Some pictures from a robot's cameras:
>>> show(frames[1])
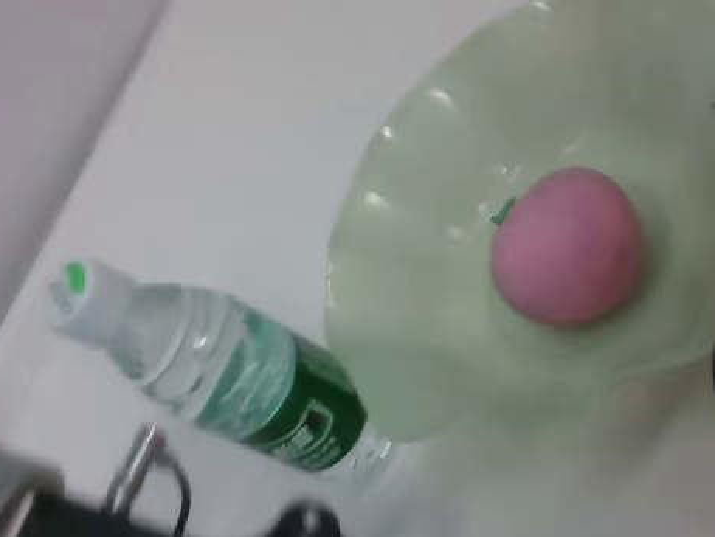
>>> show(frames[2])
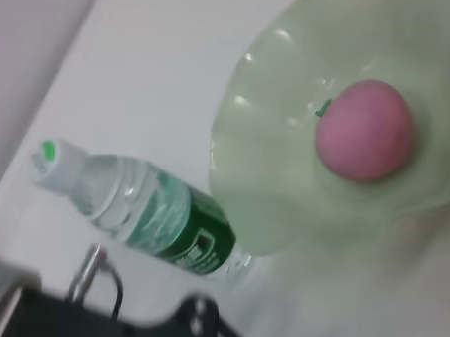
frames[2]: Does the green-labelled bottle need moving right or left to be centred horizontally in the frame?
right
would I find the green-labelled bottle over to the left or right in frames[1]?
left
